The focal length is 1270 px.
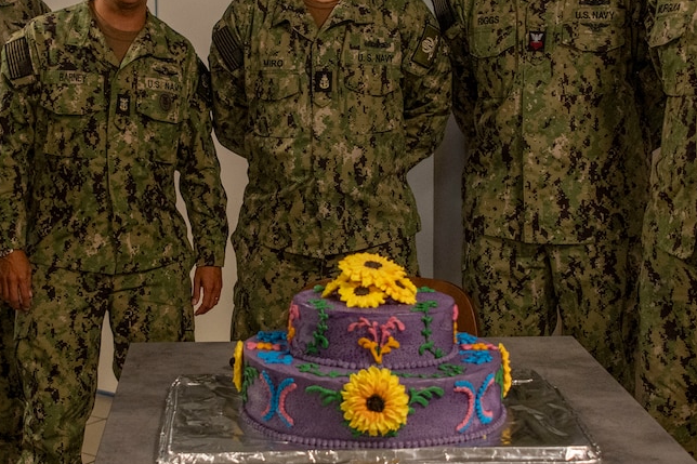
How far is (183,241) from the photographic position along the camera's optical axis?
3810 millimetres

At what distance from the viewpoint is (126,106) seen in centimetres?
367

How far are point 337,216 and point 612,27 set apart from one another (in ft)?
3.19

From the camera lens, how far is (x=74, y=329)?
367 centimetres

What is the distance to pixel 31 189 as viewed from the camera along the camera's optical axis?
3715 mm

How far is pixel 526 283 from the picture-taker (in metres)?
3.92

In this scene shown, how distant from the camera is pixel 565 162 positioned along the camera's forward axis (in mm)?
3825

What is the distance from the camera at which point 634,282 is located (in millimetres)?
3898

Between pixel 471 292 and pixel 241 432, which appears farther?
pixel 471 292

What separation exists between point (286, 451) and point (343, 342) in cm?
28

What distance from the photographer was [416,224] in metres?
3.90

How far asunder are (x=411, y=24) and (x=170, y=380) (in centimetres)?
152

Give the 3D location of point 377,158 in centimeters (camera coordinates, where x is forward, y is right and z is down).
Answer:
(381, 8, -22)

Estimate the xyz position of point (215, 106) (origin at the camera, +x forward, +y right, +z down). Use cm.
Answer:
(394, -41, -39)

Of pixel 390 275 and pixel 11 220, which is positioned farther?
pixel 11 220

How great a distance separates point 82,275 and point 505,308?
1293mm

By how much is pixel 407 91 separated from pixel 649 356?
1080 millimetres

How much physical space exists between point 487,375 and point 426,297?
230mm

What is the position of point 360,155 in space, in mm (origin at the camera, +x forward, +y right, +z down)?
(3783, 35, -226)

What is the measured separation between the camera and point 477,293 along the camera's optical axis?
13.1ft
